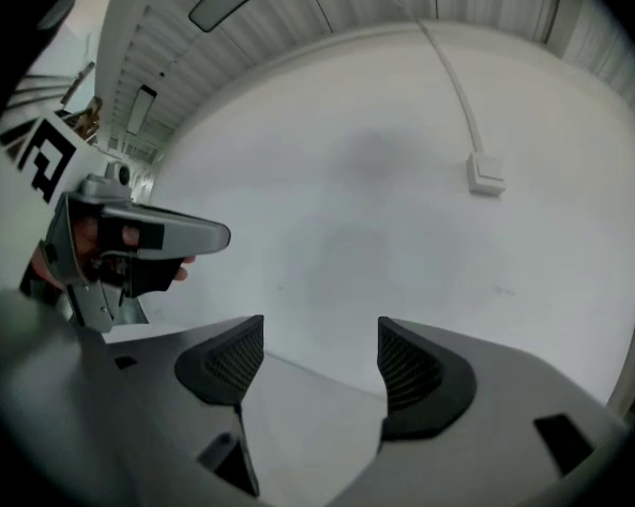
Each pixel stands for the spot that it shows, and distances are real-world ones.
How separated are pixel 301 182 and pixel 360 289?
35.6cm

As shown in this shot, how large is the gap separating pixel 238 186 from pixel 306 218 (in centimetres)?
38.5

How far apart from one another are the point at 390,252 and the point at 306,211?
0.841 feet

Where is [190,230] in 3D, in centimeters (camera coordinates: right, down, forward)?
(-9.4, -1.5, 10.1)

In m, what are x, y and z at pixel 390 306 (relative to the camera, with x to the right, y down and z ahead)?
(0.168, 0.125, 0.352)

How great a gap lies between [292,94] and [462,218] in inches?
31.94

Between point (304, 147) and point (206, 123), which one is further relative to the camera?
point (206, 123)

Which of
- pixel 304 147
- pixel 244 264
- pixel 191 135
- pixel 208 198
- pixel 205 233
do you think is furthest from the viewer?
pixel 191 135

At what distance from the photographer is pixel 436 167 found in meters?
0.312

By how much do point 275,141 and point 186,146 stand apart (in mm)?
1244

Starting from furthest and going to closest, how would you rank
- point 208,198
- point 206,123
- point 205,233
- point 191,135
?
point 191,135 → point 206,123 → point 208,198 → point 205,233

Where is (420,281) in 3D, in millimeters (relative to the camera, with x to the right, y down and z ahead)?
(229, 67, 326)

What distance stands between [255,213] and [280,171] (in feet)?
0.565

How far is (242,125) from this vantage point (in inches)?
26.05

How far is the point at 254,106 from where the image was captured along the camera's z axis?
644mm

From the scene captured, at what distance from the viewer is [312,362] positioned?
1.394 ft

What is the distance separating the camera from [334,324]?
40.6 cm

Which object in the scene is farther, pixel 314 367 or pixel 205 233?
pixel 314 367

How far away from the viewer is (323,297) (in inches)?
16.65

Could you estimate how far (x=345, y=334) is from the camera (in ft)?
1.285

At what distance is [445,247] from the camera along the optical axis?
0.305m

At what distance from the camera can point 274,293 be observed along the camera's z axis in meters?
0.492
